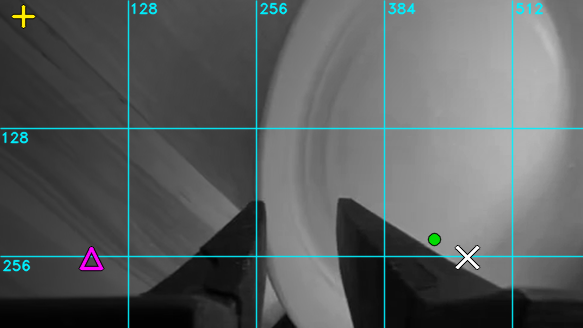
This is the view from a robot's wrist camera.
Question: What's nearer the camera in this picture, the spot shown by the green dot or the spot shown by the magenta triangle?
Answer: the spot shown by the green dot

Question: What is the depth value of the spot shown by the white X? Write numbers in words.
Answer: nineteen centimetres

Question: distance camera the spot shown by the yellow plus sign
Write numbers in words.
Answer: twenty-one centimetres

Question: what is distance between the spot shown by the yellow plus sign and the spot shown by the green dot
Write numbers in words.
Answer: twenty-six centimetres

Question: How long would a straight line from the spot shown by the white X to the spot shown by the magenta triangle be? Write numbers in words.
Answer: twenty-four centimetres

